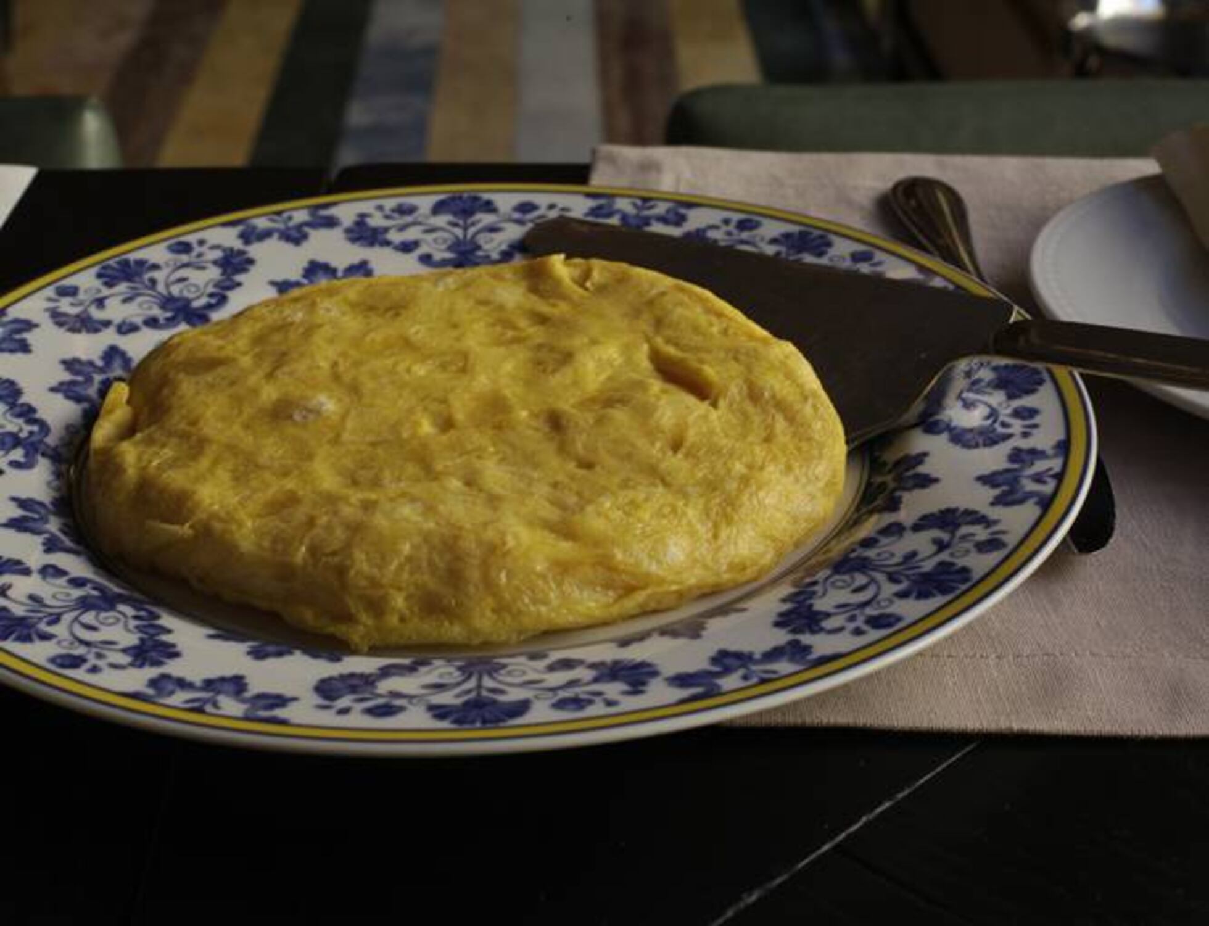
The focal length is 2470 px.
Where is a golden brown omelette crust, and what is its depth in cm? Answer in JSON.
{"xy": [469, 450], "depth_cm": 65.1}
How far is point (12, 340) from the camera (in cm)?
74.4
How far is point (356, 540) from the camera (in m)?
0.622
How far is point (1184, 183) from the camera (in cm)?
88.6
